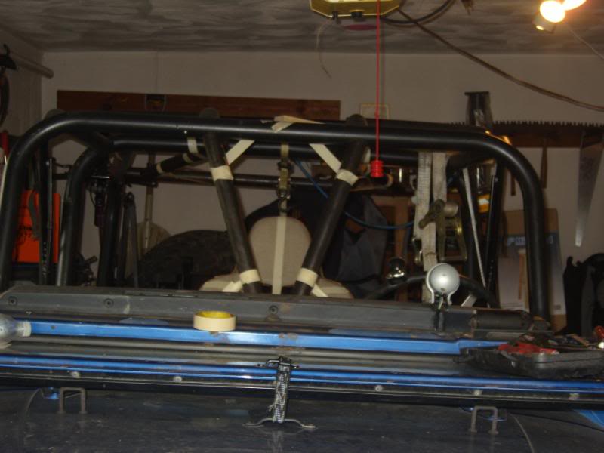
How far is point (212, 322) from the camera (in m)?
2.107
